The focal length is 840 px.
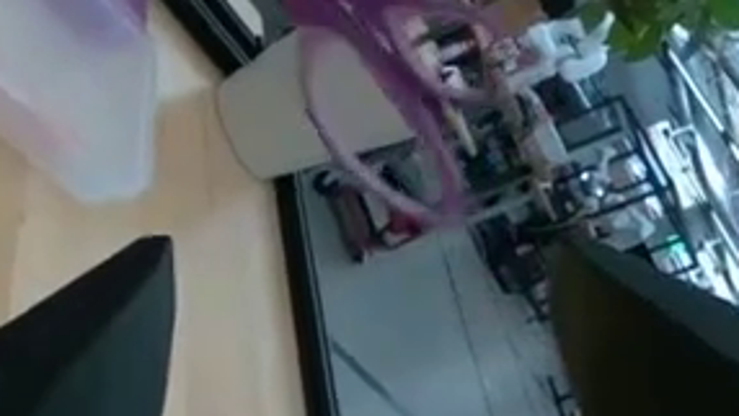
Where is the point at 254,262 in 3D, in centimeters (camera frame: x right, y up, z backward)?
(-8.8, -4.0, -63.4)

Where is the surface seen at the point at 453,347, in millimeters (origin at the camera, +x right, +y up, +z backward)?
(416, -711, -4513)

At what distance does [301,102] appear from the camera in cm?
66.2

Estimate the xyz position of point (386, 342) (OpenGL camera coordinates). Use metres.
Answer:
(0.058, -0.577, -3.766)

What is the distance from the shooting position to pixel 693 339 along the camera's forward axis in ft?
0.262

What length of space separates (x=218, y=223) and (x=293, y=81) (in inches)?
5.41

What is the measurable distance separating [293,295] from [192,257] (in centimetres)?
15.1

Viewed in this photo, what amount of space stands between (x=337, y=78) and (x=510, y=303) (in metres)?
4.727

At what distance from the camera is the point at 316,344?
0.651 metres

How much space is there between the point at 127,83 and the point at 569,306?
0.418 metres

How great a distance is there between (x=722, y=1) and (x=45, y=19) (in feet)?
1.526

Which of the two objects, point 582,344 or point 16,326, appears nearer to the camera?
point 16,326

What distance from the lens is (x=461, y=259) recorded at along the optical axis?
511.2cm

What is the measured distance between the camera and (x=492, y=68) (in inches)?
138.72

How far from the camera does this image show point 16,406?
6.2cm

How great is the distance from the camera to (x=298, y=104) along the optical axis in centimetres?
66.3

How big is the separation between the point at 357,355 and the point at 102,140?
119.39 inches

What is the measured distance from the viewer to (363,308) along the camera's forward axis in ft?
12.005

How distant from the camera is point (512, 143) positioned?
3.912 meters
